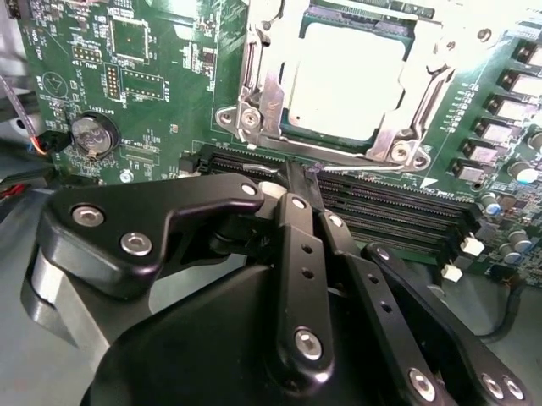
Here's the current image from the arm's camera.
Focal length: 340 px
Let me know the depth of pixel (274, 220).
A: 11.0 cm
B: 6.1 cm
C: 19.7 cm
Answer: A
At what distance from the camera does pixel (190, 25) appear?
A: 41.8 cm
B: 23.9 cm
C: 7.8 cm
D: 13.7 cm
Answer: D
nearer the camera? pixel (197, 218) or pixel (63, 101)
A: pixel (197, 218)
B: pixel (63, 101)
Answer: A
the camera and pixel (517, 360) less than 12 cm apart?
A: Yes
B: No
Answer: B
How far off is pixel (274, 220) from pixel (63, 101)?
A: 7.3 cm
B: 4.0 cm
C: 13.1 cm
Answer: C
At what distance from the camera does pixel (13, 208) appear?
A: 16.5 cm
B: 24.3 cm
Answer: A
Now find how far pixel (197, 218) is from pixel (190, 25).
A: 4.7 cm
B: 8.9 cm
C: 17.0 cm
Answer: B
